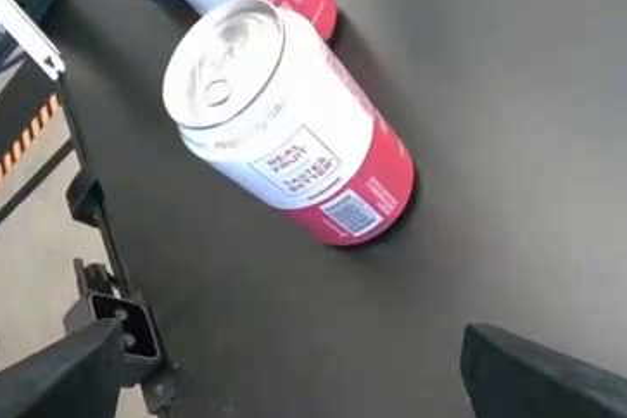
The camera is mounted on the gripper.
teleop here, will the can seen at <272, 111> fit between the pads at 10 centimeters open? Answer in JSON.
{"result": true}

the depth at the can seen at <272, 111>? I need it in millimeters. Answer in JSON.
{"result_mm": 196}

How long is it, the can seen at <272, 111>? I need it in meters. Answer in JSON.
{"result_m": 0.127}

